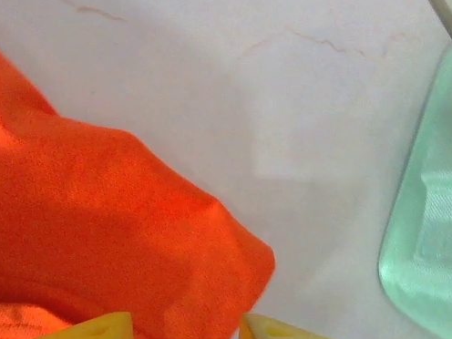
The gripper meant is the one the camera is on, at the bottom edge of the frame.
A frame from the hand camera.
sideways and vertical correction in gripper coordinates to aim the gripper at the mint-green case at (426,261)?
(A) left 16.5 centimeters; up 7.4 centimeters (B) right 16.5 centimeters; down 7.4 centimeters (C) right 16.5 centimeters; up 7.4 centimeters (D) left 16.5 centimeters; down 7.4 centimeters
(B) right 16.5 centimeters; down 7.4 centimeters

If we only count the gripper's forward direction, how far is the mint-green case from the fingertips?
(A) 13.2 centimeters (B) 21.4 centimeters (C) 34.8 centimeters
(A) 13.2 centimeters

